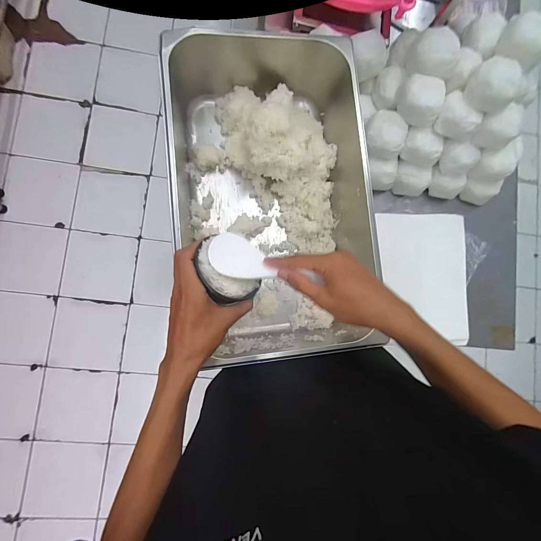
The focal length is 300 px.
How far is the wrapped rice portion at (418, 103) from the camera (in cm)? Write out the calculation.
Opposite edges: (421, 74), (421, 127)
Actual size ≈ 9.7 cm
Size in the image = 127 - 74 = 53 px
Distance = focal length * actual size / size in the image = 300 * 9.7 / 53 = 54.9 cm
